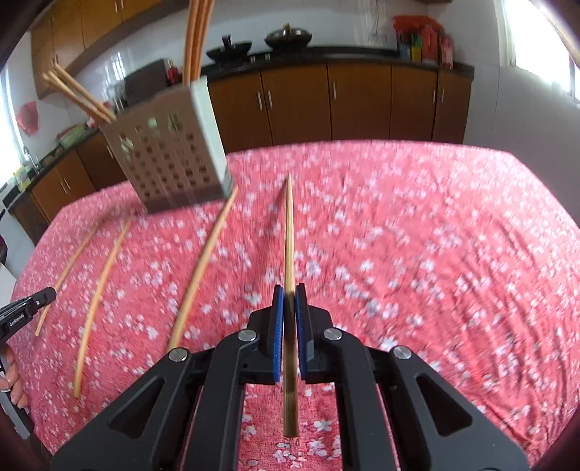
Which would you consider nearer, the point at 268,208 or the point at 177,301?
the point at 177,301

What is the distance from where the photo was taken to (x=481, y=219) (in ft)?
0.628

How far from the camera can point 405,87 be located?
1070 millimetres

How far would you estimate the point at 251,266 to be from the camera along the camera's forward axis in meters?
0.189

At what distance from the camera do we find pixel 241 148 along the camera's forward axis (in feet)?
4.396

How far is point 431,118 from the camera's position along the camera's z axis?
3.991 feet

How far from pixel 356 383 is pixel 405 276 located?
0.134m

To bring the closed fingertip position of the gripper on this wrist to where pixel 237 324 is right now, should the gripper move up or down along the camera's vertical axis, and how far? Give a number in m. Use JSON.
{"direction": "down", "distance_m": 0.028}

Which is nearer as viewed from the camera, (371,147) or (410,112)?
(371,147)

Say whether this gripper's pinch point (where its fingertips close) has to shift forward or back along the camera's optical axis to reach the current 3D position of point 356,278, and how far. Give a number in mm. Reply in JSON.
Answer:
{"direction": "forward", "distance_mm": 39}

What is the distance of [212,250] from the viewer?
207 mm

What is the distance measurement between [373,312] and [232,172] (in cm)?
26.5

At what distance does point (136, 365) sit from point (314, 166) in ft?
1.010

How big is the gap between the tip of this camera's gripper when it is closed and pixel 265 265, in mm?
64

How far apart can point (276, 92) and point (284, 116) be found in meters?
0.165

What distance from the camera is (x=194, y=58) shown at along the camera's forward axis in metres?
0.140

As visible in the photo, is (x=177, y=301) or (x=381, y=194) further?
(x=381, y=194)

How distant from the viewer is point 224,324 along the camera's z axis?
152mm

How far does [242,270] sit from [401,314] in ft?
0.434

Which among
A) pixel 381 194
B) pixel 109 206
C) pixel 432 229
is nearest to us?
pixel 432 229

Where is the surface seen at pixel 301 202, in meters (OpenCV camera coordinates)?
(0.013, -0.037, 0.245)

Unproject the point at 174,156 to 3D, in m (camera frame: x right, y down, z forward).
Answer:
(-0.130, -0.089, 0.218)

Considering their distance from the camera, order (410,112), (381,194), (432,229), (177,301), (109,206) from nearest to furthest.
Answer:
1. (177,301)
2. (432,229)
3. (381,194)
4. (109,206)
5. (410,112)

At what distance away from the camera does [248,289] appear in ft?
0.567

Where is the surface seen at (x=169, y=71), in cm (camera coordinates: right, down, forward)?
(-96.3, -131.2, 122.8)

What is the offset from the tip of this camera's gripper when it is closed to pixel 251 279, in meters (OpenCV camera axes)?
(-0.033, -0.001, 0.050)

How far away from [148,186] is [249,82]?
1.138 meters
